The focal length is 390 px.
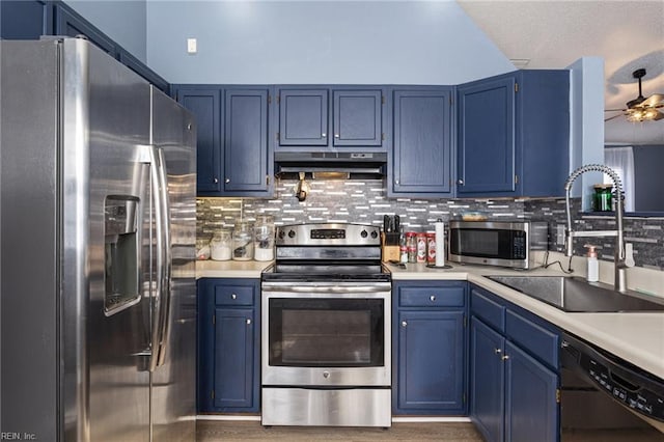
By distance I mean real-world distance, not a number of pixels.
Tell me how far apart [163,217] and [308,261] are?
1.37 meters

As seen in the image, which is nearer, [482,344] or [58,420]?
[58,420]

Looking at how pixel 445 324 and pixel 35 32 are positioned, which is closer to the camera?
pixel 35 32

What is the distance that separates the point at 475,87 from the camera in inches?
101

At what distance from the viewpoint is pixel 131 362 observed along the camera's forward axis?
1.32 meters

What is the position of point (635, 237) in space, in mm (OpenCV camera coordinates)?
(1437, 76, 1835)

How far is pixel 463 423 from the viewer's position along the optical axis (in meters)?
2.38

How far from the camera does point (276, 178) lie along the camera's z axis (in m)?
2.90

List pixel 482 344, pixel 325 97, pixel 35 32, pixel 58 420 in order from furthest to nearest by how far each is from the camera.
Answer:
pixel 325 97, pixel 482 344, pixel 35 32, pixel 58 420

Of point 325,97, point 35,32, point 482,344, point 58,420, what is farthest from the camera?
point 325,97

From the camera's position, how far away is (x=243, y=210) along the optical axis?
298 cm

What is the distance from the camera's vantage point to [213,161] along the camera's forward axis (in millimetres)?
2672

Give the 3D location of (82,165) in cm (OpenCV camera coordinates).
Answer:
(-70, -15, 108)

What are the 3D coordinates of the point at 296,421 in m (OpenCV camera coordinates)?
(-0.21, 1.18, 2.27)

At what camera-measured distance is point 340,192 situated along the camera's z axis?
2.96 m

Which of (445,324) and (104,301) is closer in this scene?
(104,301)

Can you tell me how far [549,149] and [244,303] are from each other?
2.07 meters

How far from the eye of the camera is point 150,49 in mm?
2998

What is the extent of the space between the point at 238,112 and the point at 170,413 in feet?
6.17

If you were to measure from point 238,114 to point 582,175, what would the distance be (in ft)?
7.25

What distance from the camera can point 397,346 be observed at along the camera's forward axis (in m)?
2.31

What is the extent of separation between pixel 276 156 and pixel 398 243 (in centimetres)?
105

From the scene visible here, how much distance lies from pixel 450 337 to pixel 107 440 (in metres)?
1.79
